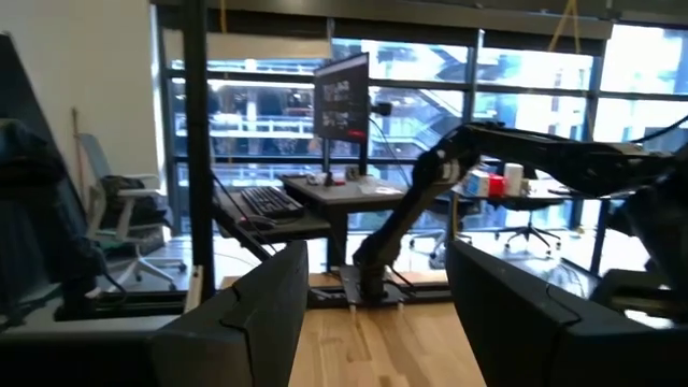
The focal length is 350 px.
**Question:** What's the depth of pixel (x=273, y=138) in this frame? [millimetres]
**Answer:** 3585 millimetres.

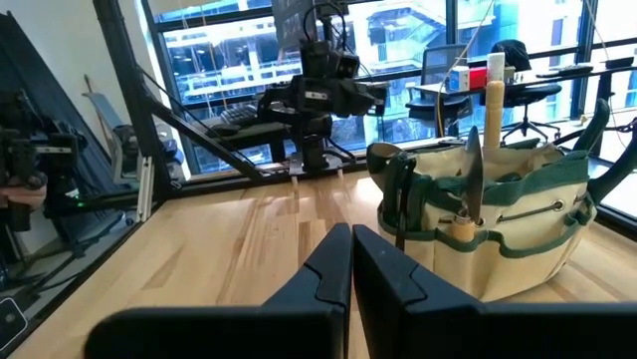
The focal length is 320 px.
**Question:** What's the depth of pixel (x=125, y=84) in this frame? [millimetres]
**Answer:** 667 millimetres.

